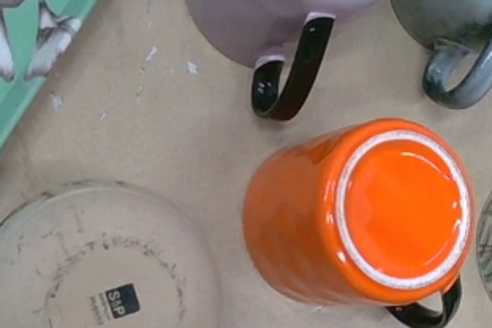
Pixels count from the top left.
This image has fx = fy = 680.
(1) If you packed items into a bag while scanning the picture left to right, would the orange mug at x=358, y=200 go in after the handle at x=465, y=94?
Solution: no
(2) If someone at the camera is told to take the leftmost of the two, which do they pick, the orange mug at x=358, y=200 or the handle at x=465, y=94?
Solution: the orange mug
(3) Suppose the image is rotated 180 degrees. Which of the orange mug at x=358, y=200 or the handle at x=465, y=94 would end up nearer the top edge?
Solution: the orange mug
